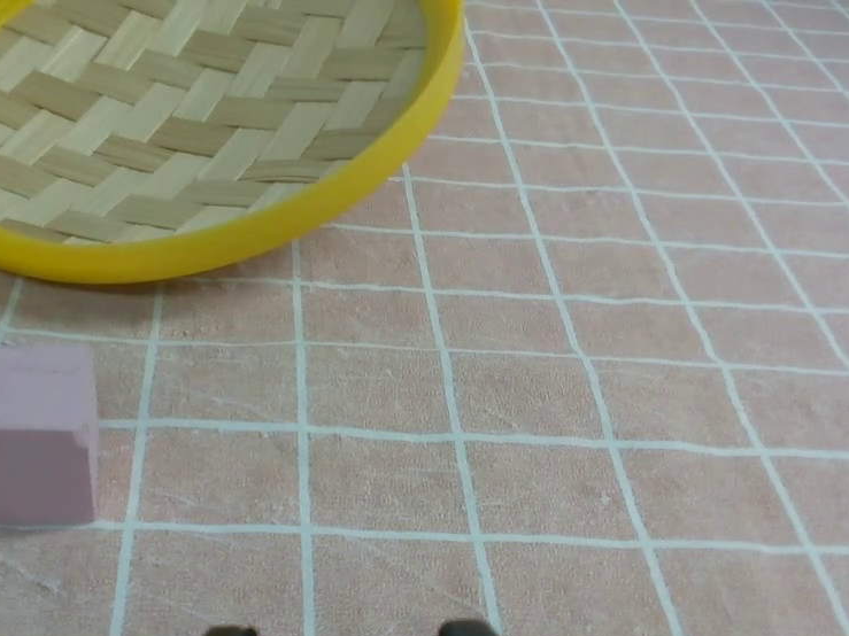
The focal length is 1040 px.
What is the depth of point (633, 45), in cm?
52.9
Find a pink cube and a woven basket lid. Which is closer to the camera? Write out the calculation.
Pink cube: at (24, 394), depth ≈ 26.3 cm
Woven basket lid: at (147, 116), depth ≈ 41.1 cm
Compare the depths: 26.3 < 41.1
Closer to the camera: pink cube
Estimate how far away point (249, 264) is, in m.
0.371
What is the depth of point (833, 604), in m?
0.270
